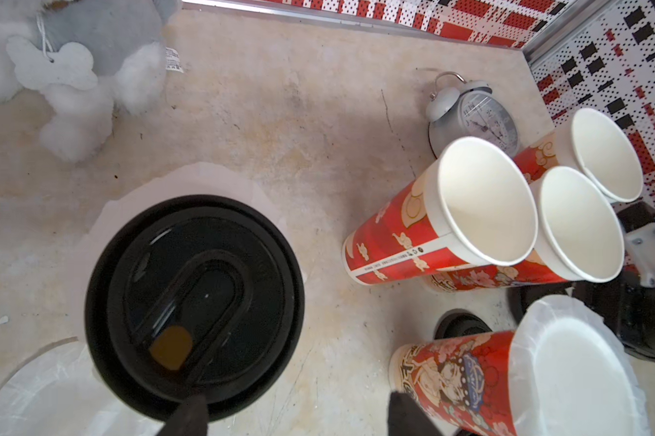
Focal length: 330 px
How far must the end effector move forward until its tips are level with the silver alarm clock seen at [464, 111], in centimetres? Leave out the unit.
39.0
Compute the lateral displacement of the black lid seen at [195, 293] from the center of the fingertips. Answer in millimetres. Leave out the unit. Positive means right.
-40
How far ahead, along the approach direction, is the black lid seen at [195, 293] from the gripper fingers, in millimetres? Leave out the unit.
43
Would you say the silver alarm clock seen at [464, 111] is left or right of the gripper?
right
